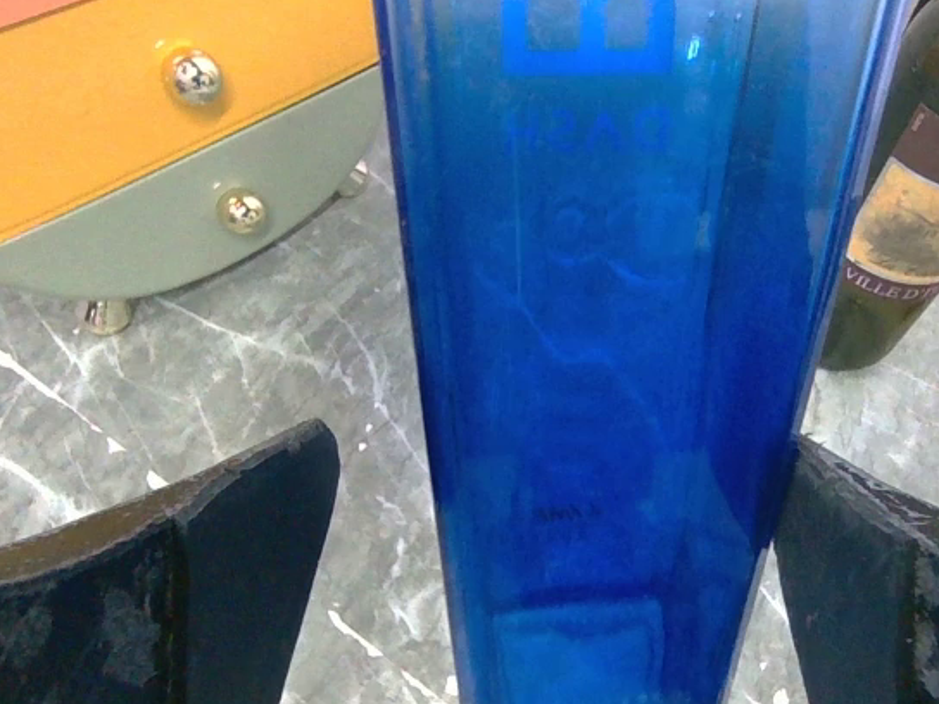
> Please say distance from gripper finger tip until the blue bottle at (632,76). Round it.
roughly 8 centimetres
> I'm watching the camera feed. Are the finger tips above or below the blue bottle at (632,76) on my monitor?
below
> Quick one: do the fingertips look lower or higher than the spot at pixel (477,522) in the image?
higher
